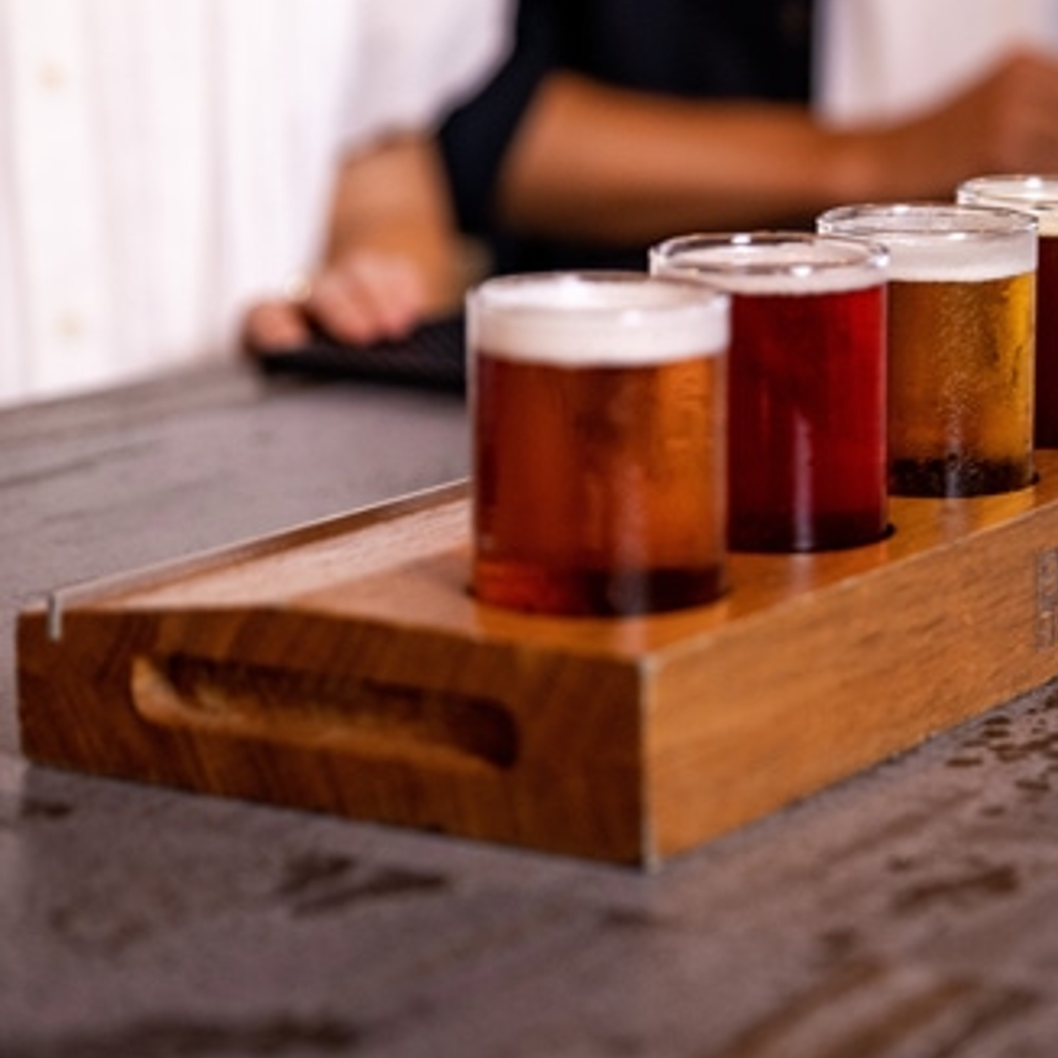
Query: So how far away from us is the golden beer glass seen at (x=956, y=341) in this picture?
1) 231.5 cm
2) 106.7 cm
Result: 2)
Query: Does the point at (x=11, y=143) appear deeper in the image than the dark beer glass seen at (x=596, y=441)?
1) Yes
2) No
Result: 1)
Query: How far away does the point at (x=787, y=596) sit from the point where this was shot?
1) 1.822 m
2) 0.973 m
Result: 2)
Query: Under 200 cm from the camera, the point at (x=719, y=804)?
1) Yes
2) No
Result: 1)
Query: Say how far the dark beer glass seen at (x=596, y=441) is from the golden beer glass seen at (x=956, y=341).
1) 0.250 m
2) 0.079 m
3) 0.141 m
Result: 3)
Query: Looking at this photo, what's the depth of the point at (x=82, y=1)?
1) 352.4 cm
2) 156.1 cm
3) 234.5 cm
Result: 2)
